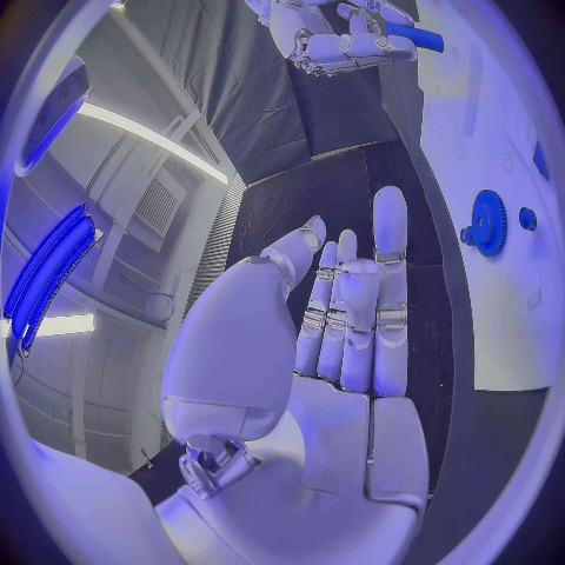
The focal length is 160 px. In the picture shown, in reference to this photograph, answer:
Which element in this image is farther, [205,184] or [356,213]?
[205,184]

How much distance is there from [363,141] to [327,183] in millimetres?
388

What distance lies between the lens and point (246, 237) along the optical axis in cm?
111.3

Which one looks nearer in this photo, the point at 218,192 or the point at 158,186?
the point at 158,186

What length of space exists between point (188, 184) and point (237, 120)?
95.7 cm

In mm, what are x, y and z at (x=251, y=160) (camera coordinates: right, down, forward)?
(-285, -835, 1166)

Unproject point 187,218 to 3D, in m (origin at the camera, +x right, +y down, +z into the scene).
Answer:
(-1.052, -0.575, 1.473)

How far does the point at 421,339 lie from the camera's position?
52.2cm

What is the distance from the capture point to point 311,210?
3.042 ft

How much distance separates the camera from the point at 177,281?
52.42 inches

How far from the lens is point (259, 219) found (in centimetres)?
111.2

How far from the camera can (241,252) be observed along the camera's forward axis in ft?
3.556

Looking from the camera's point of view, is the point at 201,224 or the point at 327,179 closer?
the point at 327,179

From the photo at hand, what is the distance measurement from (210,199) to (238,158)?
0.732 meters

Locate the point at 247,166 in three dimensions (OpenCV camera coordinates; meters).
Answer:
(-0.325, -0.820, 1.213)

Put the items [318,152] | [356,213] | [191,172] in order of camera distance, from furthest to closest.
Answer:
[191,172], [318,152], [356,213]

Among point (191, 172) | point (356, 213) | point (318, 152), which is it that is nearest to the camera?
point (356, 213)

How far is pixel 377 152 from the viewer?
81.1 cm

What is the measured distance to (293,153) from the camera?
3.472 ft

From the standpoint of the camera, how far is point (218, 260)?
114.0 cm

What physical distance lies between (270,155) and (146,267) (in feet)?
4.439

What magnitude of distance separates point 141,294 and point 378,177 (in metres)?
1.959

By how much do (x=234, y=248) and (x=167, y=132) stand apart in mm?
1528
